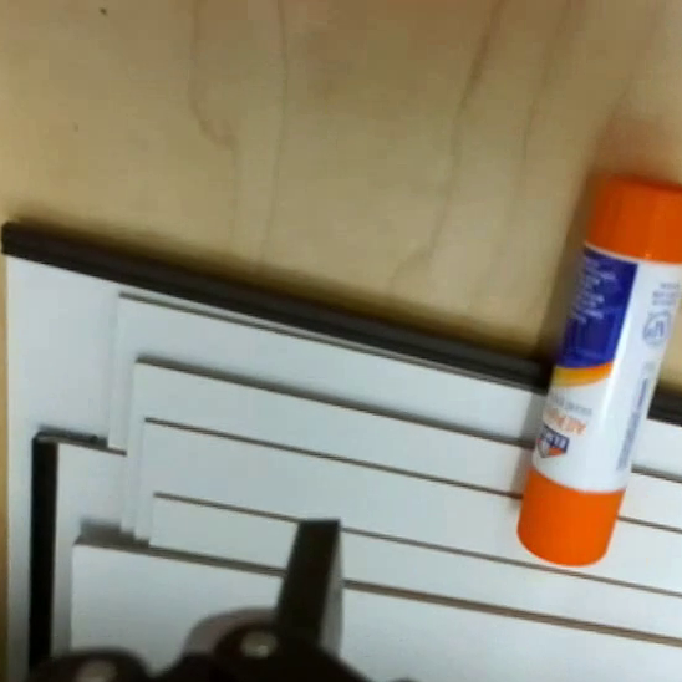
### Next: overall length of the glue stick.
A: 7.4 centimetres
B: 3.2 centimetres
C: 4.9 centimetres
D: 11.2 centimetres
D: 11.2 centimetres

### quick check: the white boards or the glue stick closer to cam?
A: the glue stick
B: the white boards
A: the glue stick

### What does the glue stick measure across?
A: 4.6 centimetres
B: 7.5 centimetres
C: 12.3 centimetres
D: 2.8 centimetres
D: 2.8 centimetres

### Compute the depth of the dark strip in camera coordinates.
A: 15.8 centimetres
B: 25.0 centimetres
B: 25.0 centimetres

### What is the distance between the glue stick at pixel (614,362) and the dark strip at pixel (283,306), measured point to point?
A: 18.9 centimetres
B: 9.1 centimetres
B: 9.1 centimetres

